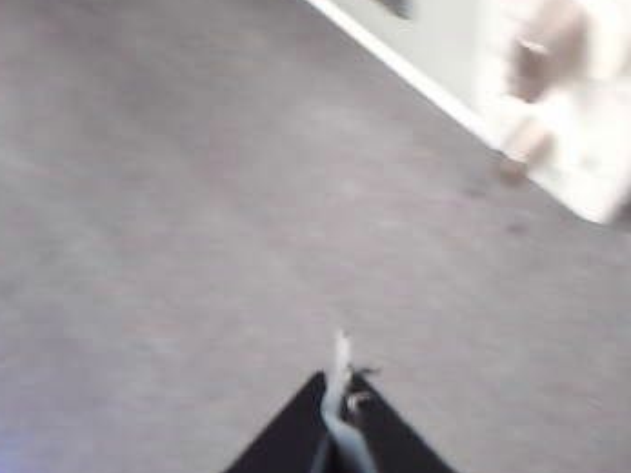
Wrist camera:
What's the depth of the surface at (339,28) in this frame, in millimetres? 389mm
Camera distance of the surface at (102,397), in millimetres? 362mm
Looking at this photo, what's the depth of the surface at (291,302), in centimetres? 35.9cm
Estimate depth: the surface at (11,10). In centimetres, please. 41.9cm
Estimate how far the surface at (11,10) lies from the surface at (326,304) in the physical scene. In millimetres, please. 222mm
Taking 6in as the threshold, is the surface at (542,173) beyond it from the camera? yes
